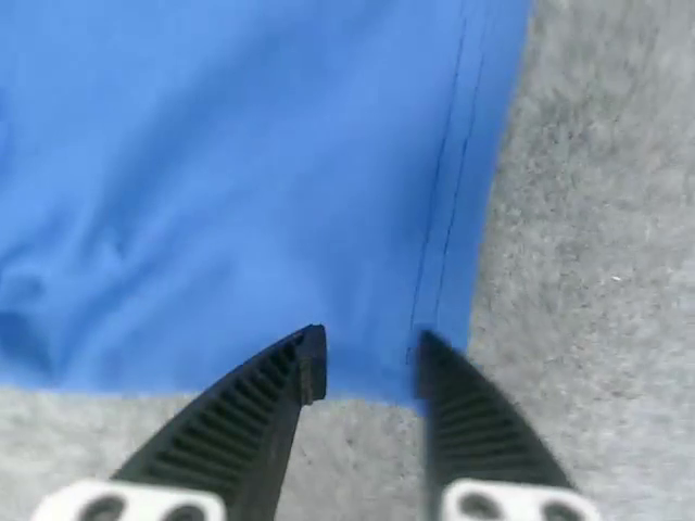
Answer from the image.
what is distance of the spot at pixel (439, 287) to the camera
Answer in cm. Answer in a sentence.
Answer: The distance between the lens and the spot at pixel (439, 287) is 18.2cm.
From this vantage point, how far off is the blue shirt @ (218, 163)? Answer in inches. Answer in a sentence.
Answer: In this image, the depth of the blue shirt @ (218, 163) is roughly 6.8in.
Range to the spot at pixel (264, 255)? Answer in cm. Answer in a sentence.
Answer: Along the camera's viewing axis, the spot at pixel (264, 255) is 17.1cm out.
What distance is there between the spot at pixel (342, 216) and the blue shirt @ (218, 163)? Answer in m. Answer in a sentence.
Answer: The blue shirt @ (218, 163) lies at a distance from the spot at pixel (342, 216) of about 0.047m.
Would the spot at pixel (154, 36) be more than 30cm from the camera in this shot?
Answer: No
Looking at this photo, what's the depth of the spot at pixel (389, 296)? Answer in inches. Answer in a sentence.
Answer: The spot at pixel (389, 296) is at a depth of 7.1in.
